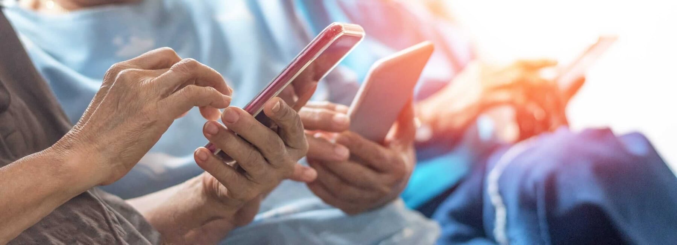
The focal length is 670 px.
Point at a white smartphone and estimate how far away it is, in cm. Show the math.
Pixel: (387, 91)
Opposite edges: (358, 133), (425, 41)
Size in pixels = sqrt((425 - 358)^2 + (133 - 41)^2) = 114 px
Real size ≈ 10.6 cm
Distance from the camera = focal length * real size / size in pixels = 670 * 10.6 / 114 = 62.3 cm
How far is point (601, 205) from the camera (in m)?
0.588
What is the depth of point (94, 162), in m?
0.449
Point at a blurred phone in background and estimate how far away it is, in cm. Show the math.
Pixel: (583, 65)
Opposite edges: (560, 89), (610, 36)
Size in pixels = sqrt((610 - 560)^2 + (89 - 36)^2) = 73 px
Real size ≈ 7.6 cm
Distance from the camera = focal length * real size / size in pixels = 670 * 7.6 / 73 = 69.8 cm
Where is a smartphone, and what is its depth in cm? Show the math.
Pixel: (304, 71)
Opposite edges: (214, 152), (357, 25)
Size in pixels = sqrt((357 - 214)^2 + (152 - 25)^2) = 191 px
Real size ≈ 14.7 cm
Distance from the camera = focal length * real size / size in pixels = 670 * 14.7 / 191 = 51.6 cm
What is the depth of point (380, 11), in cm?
85.2
